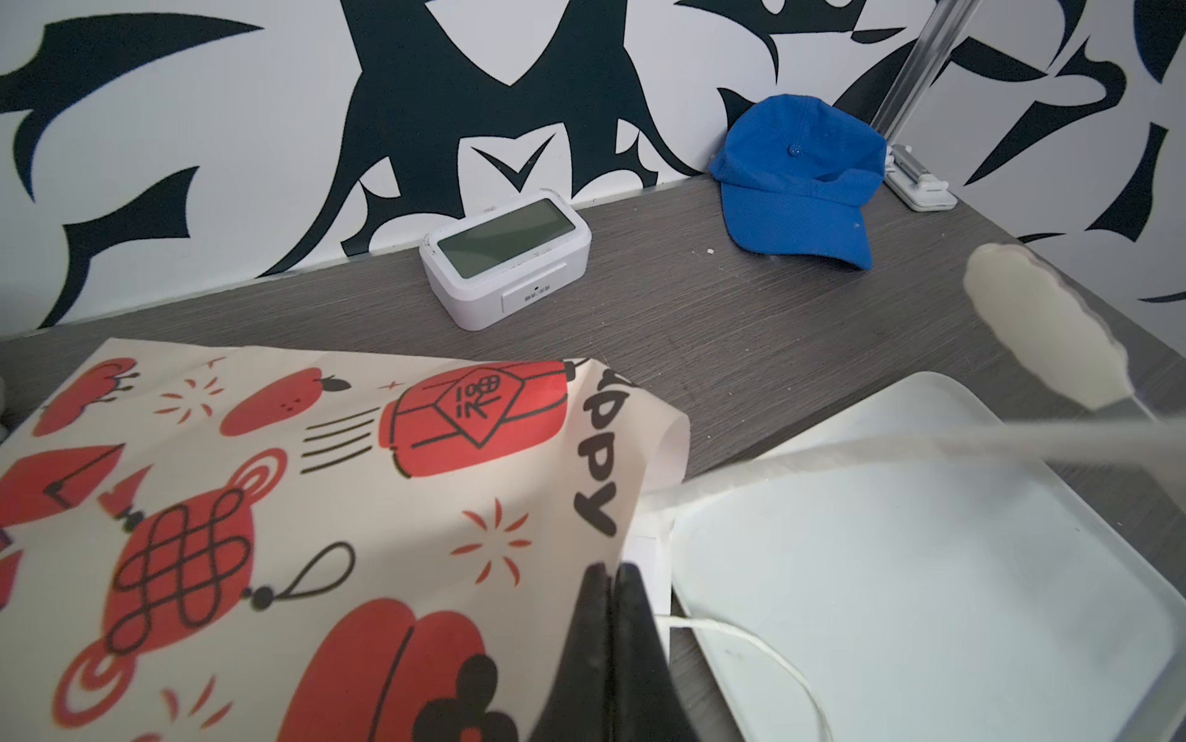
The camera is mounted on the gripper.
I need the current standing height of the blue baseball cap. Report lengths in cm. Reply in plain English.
Its top is 5.5 cm up.

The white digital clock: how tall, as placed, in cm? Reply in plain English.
It stands 4.9 cm high.

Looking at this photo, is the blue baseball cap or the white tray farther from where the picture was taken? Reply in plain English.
The blue baseball cap, it's more distant.

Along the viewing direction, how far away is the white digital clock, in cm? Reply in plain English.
About 32.7 cm from the camera.

